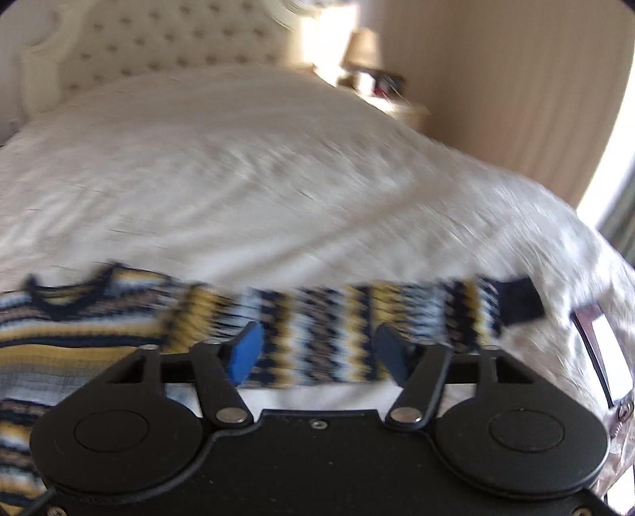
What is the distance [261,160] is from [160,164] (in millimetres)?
226

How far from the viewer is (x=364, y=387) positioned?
0.868 feet

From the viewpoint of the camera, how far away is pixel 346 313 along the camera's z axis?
30.3 cm

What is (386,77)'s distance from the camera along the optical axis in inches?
55.46

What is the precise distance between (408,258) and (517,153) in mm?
1245

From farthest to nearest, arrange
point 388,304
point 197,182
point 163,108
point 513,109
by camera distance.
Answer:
point 513,109, point 163,108, point 197,182, point 388,304

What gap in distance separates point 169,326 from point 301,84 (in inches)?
43.93

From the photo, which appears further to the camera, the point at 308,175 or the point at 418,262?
the point at 308,175

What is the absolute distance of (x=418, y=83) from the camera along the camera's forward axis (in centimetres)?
153.9

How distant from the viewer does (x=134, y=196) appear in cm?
45.4

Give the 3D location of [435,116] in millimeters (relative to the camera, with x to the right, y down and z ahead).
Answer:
(713, -935, 1608)

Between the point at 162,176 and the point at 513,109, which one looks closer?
the point at 162,176

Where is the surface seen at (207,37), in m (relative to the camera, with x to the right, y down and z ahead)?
(-0.542, -1.074, 1.015)

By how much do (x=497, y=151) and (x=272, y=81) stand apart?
112.3 cm

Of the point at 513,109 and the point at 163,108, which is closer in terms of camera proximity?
the point at 163,108

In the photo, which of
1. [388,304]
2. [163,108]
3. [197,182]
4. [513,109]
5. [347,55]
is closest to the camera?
[388,304]

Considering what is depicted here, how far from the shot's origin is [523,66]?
2.942ft

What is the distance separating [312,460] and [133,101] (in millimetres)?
1244

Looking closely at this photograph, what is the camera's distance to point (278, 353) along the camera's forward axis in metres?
0.273

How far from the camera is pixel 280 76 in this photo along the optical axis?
3.562 feet

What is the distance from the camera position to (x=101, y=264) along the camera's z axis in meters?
0.327

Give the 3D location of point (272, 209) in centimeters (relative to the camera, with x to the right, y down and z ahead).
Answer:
(-7.9, -8.7, 46.3)

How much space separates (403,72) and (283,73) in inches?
31.94
